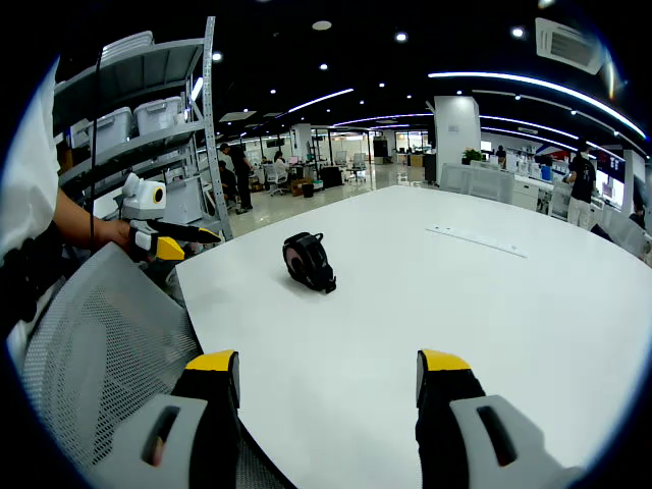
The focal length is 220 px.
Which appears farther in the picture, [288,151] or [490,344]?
[288,151]

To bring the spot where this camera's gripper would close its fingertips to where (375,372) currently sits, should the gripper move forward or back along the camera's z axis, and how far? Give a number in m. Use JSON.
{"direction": "forward", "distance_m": 0.080}

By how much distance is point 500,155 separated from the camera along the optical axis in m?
3.873

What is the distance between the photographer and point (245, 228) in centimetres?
301.7

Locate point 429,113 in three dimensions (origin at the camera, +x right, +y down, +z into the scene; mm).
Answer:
(2775, -3838, 4619)

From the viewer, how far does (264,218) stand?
3341 mm

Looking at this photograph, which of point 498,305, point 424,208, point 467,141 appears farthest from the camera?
point 467,141

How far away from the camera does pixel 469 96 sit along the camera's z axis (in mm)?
3354

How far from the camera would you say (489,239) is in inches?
17.74

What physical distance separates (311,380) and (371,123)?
249.46 inches

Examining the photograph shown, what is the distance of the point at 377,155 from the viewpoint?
5.305 m

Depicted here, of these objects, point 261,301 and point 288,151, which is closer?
point 261,301

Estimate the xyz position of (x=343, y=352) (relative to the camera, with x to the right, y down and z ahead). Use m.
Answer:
(0.017, 0.122, 0.237)

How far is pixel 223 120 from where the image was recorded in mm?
4303

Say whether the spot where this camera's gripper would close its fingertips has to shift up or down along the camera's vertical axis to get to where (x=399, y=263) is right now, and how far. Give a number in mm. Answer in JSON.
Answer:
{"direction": "up", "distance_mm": 38}

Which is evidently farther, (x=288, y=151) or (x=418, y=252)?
(x=288, y=151)

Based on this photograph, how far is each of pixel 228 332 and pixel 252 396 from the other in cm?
11.9

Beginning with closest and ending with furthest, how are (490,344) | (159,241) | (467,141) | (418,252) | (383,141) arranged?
(490,344), (159,241), (418,252), (467,141), (383,141)

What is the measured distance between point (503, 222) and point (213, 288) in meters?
0.861

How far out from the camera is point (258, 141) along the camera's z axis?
5282mm

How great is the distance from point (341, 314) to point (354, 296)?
0.145 feet

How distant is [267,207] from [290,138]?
2.712 meters

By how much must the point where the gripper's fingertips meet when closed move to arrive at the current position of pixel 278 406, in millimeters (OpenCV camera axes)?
(-56, 97, 48)

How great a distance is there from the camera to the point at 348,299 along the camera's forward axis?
0.328 meters

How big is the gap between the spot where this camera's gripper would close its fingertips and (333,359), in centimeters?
12.2

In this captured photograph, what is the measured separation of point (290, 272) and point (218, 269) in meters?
0.202

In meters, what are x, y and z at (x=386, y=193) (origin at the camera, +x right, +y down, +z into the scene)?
(0.279, -0.286, 1.005)
